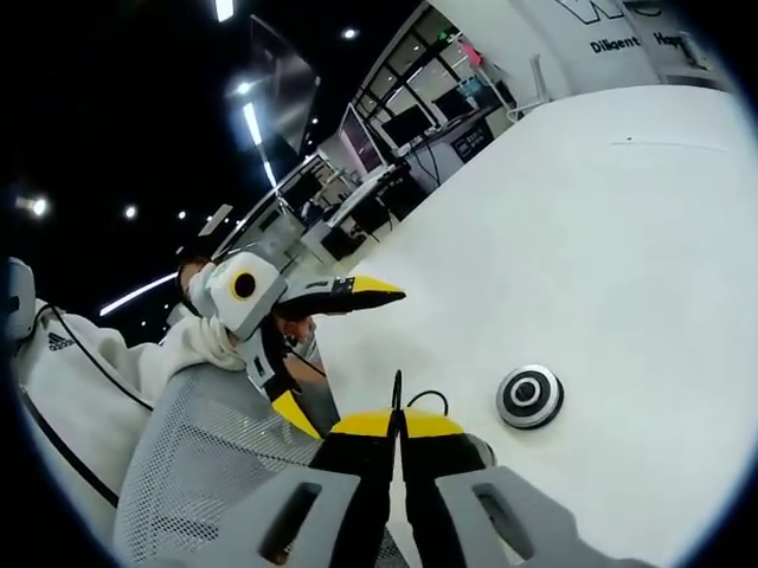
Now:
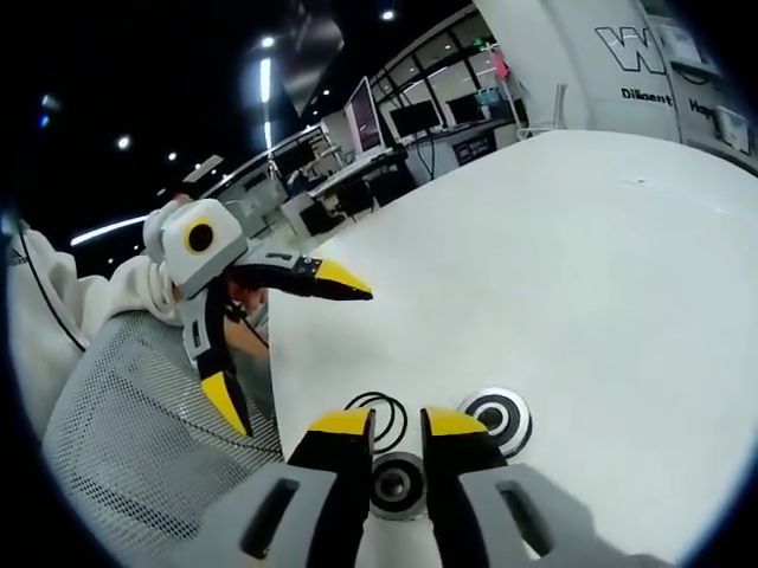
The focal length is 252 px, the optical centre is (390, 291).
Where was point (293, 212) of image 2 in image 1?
[313, 242]
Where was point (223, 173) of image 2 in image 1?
[236, 219]
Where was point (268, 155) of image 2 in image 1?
[275, 193]
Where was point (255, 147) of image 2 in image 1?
[260, 188]
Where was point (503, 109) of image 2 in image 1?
[488, 95]
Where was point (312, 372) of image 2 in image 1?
[370, 386]
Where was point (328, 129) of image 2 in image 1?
[327, 155]
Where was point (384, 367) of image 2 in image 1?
[432, 368]
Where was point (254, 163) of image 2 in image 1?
[263, 204]
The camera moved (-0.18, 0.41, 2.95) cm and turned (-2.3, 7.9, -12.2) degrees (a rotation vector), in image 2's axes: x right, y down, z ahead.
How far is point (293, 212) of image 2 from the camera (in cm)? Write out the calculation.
In image 1: (313, 242)
Lens distortion: too large to triangulate
Depth by eye ≈ 358.2 cm
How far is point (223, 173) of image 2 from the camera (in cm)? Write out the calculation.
In image 1: (236, 219)
Lens distortion: too large to triangulate
Depth by eye ≈ 402.2 cm
